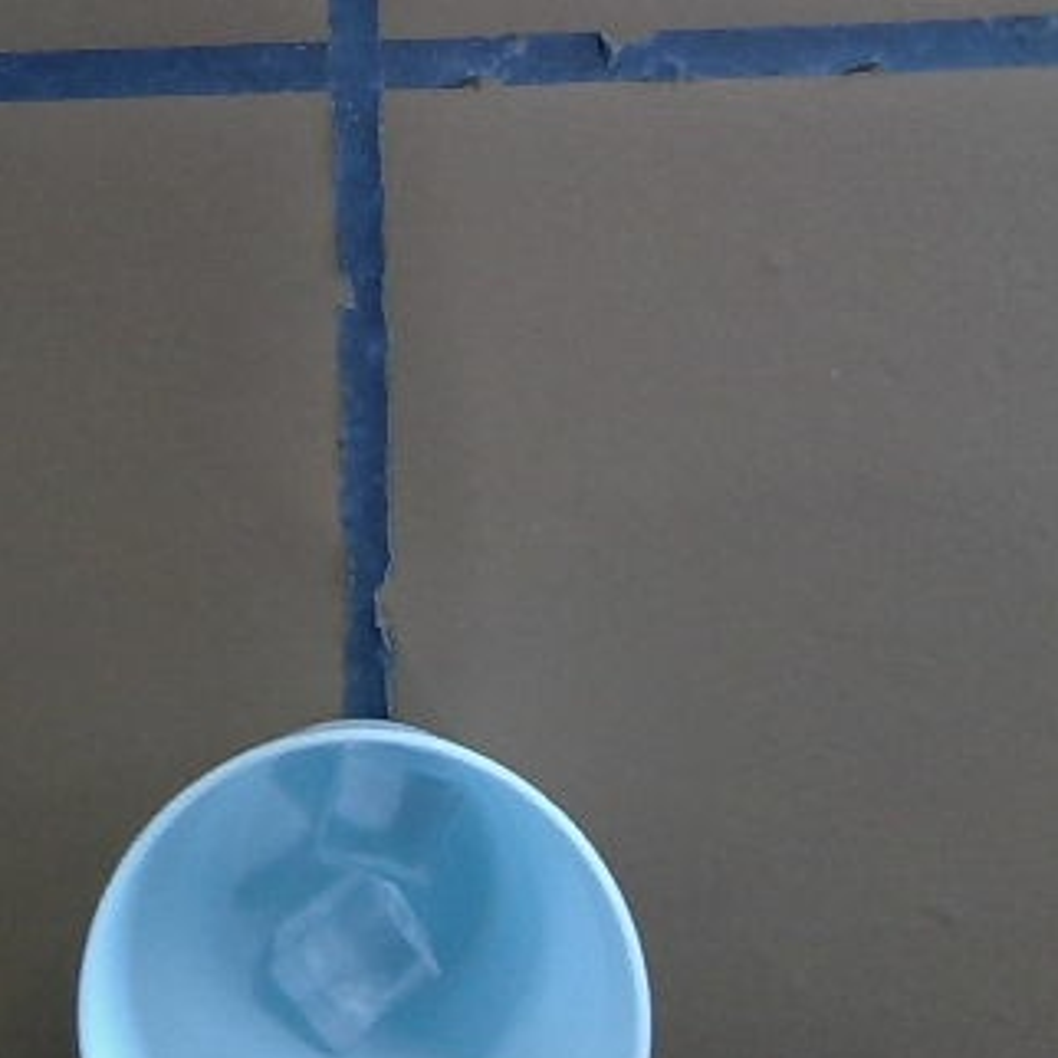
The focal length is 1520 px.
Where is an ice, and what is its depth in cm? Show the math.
Location: (353, 954)
Edge pixels: (294, 1003), (412, 907)
Apparent span = √((412 - 294)² + (1003 - 907)²) = 152 px
Actual span ≈ 2.7 cm
Depth = focal length · actual span / apparent span = 1520 · 2.7 / 152 = 27.0 cm
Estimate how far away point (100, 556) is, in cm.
29.1
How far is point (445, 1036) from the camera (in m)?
0.27
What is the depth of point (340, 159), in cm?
29.3
